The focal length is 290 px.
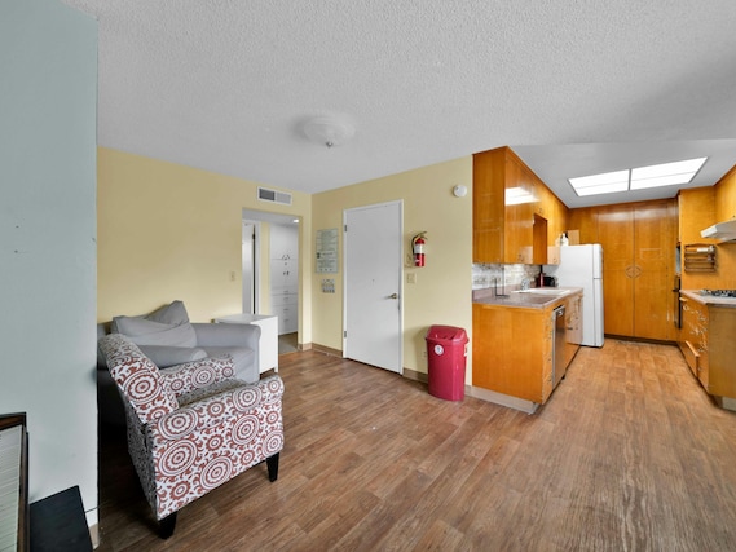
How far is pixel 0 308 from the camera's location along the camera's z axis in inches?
44.1

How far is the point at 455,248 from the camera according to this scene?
2874mm

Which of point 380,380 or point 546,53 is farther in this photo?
point 380,380

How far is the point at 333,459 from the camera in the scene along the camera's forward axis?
1893 mm

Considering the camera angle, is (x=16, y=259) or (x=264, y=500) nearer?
(x=16, y=259)

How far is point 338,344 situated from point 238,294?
142 cm

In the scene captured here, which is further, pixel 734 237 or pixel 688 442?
pixel 734 237

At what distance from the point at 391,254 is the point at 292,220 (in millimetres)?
1850

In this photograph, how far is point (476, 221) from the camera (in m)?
2.77

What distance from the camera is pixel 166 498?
52.2 inches

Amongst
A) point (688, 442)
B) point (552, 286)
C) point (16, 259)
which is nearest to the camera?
point (16, 259)

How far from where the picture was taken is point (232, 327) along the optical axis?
2.79 meters

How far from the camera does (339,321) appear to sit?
13.0 feet

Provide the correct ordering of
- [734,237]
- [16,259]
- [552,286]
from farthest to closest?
[552,286] → [734,237] → [16,259]

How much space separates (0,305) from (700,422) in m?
4.25

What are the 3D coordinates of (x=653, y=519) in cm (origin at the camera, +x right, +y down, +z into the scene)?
(141, 120, 139)

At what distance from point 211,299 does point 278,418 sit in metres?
2.14

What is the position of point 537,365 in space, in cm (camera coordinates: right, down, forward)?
(141, 74, 238)

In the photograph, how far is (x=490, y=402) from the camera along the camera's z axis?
2.64 metres

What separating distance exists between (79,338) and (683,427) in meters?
3.84

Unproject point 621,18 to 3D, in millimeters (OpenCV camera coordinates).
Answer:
(1109, -1124, 1238)

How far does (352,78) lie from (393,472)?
7.70 feet

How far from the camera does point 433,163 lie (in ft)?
9.88
